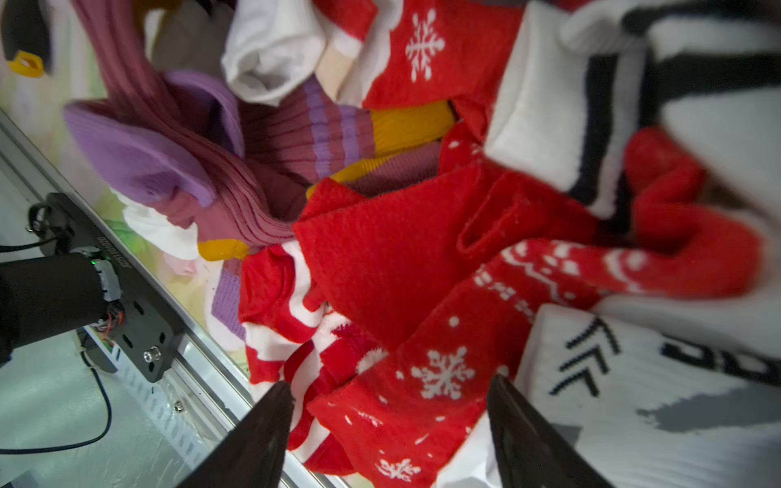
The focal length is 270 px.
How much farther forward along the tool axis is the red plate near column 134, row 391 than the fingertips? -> I can't see the red plate here.
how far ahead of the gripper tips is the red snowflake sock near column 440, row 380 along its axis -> 0.006 m
